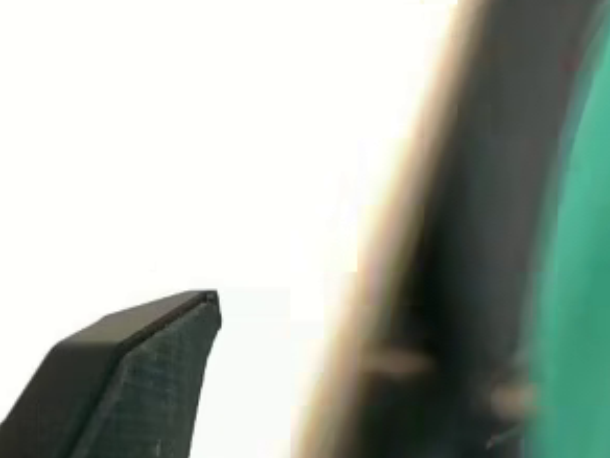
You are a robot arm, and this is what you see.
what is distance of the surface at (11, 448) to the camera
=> 7.0cm
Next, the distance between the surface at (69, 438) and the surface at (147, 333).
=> 1.7cm
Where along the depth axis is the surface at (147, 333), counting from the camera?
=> 8.4cm
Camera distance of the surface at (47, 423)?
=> 7.2cm
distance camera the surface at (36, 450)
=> 6.9cm
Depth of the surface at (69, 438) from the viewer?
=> 7.0cm
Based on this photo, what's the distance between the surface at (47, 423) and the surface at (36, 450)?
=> 0.3cm
